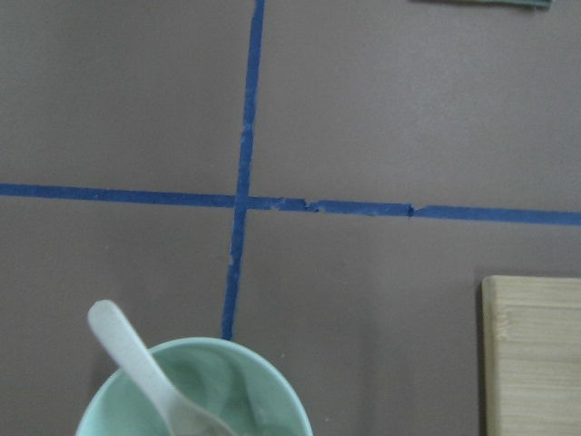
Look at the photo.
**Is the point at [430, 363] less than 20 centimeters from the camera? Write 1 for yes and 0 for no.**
0

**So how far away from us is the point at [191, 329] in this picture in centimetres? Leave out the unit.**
30.0

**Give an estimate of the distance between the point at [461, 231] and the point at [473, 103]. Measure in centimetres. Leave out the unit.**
10.3

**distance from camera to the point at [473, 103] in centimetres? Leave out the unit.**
32.7

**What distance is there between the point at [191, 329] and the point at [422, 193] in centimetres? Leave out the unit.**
19.6

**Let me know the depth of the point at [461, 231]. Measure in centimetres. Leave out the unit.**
30.5

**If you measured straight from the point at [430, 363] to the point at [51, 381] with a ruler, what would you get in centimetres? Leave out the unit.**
26.6

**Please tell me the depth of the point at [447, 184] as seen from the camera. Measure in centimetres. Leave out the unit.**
31.4

